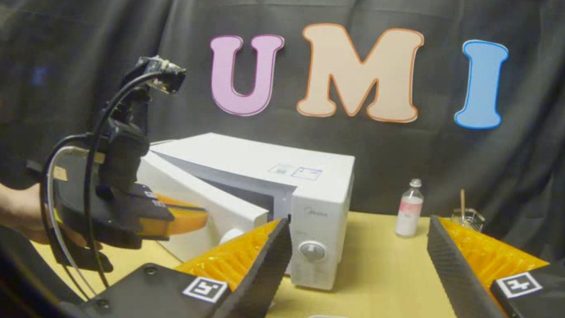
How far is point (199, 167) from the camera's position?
1.555 ft

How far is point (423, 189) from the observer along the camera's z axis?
74.3 cm

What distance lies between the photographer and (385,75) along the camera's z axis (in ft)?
2.270

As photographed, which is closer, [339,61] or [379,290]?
[379,290]

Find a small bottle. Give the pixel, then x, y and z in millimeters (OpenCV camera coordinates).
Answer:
[410,209], at (329, 166, 634)

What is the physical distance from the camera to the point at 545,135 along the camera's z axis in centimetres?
52.8

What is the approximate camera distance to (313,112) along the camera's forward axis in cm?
80.0

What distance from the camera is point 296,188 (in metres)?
0.414

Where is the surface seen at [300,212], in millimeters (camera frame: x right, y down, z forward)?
(24, 96, 406)

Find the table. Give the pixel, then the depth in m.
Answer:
(389,303), 0.417 m

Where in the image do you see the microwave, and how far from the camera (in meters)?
(290, 181), 0.442 meters

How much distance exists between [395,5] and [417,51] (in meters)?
0.188

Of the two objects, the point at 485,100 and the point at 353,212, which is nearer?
the point at 485,100

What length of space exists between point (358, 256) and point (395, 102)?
1.665 ft

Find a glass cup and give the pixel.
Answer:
(465,218)

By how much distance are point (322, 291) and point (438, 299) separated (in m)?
0.235

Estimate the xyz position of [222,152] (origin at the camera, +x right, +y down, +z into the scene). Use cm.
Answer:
(-13.7, -1.1, 58.5)

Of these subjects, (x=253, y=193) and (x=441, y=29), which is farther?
(x=441, y=29)

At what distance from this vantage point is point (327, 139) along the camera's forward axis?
2.644 feet

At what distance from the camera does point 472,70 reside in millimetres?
584

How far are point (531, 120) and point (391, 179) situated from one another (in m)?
0.513
